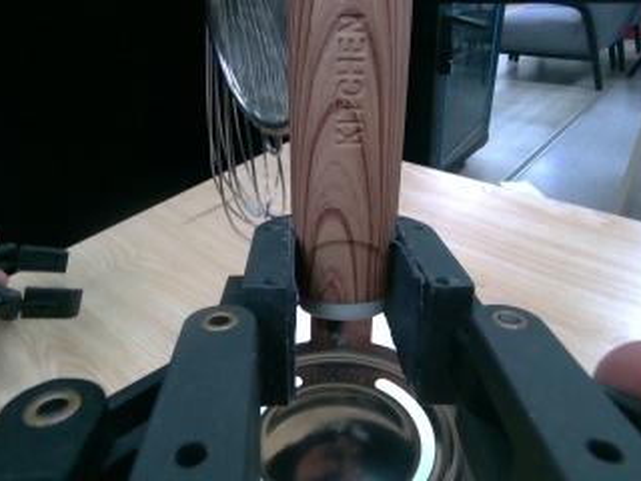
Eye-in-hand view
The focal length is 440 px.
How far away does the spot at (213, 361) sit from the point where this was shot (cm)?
I'd estimate 6.4 centimeters.
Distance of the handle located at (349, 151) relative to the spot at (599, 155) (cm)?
Estimated: 222.1 centimeters.
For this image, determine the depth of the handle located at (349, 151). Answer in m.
0.090 meters.
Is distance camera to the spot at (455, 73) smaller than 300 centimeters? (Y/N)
Y.
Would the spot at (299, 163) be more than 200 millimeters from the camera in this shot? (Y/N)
N.
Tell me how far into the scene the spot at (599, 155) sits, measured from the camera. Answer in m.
I'd estimate 1.912 meters.
